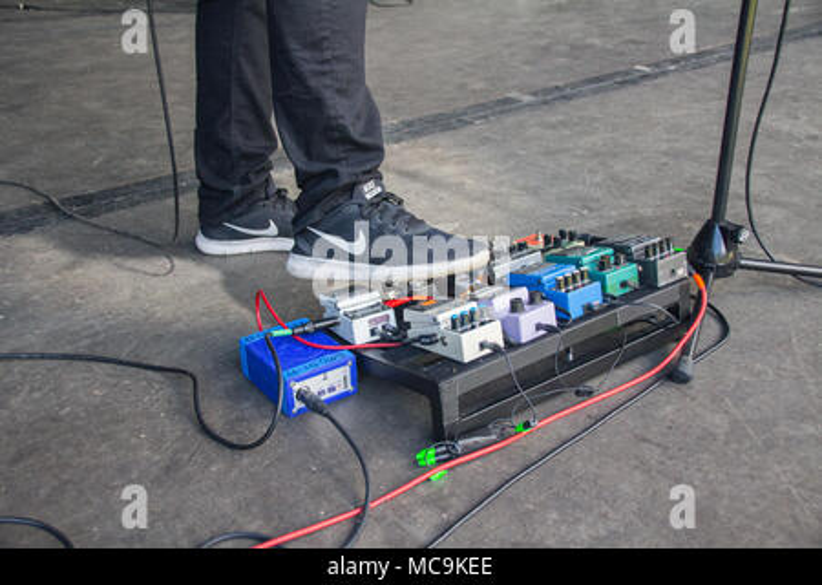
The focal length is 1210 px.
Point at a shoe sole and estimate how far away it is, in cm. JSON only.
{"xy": [380, 273], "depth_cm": 171.2}
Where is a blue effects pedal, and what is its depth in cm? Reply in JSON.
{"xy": [298, 368], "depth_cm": 141.5}
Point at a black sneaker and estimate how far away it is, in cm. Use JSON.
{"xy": [377, 242], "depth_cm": 172.6}
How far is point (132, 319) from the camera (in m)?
1.70
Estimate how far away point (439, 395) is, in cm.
133.0
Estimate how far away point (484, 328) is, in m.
1.37
